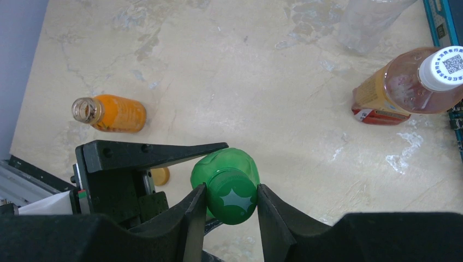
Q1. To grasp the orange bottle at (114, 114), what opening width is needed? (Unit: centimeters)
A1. 5.9

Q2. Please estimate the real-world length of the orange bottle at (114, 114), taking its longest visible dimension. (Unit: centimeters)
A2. 11.9

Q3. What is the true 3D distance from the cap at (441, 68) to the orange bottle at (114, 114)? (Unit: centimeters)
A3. 39.8

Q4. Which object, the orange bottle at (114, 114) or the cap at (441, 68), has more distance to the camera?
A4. orange bottle

